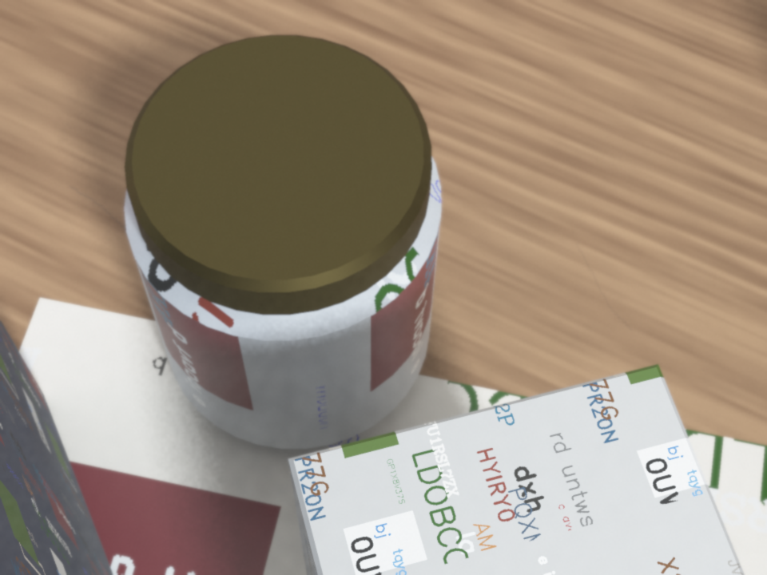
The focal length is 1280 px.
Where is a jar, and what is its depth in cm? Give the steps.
Location: (286, 236)
Edge pixels: (129, 241), (438, 241)
Size in pixels = 438 - 129 = 309 px
Real size ~ 7.3 cm
Distance from the camera = focal length * real size / size in pixels = 1280 * 7.3 / 309 = 30.2 cm
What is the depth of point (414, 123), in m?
0.296
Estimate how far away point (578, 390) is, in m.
0.219
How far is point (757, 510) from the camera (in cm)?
35.3
